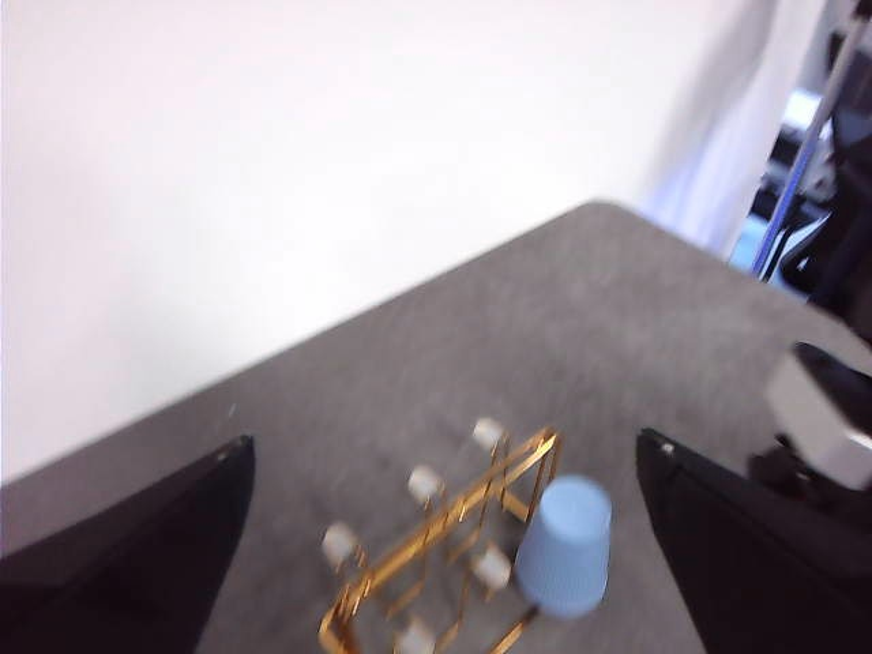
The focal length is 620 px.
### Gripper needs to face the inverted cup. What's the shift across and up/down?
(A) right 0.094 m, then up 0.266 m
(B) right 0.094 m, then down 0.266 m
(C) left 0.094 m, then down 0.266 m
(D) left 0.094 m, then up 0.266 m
(B) right 0.094 m, then down 0.266 m

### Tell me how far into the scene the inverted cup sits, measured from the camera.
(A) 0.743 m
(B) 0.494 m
(B) 0.494 m

